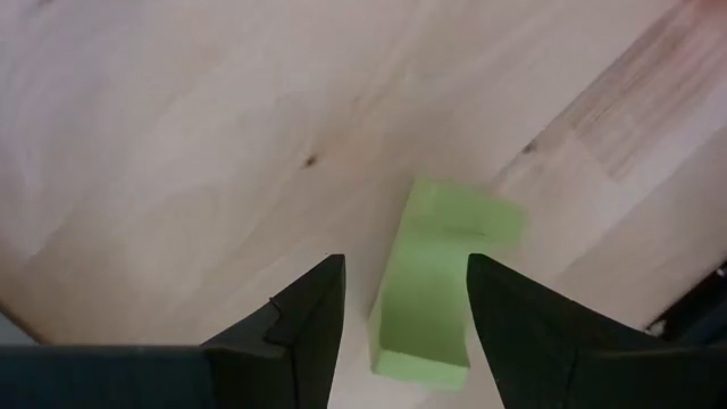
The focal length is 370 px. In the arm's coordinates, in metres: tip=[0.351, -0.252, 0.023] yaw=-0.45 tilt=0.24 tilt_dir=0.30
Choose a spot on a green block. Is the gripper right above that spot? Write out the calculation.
Green block: pixel (458, 223)
Where the gripper would land: (381, 246)
Offset right in the picture ~ 0.025 m
Offset up in the picture ~ 0.010 m
Picture right, in the arm's axes = (cos(yaw), sin(yaw)) = (cos(-0.45), sin(-0.45)) = (0.900, -0.435)
Picture up, in the arm's axes = (-sin(yaw), cos(yaw)) = (0.435, 0.900)
Move = offset right * picture right + offset up * picture up = 0.025 * (0.900, -0.435) + 0.010 * (0.435, 0.900) = (0.027, -0.002) m
Goal = tip + move = (0.351, -0.252) + (0.027, -0.002) = (0.378, -0.254) m
Length of the move = sqrt(0.027**2 + (-0.002)**2) = 0.027 m
Lined up (within 0.02 m)? 0.027 >= 0.02, so no
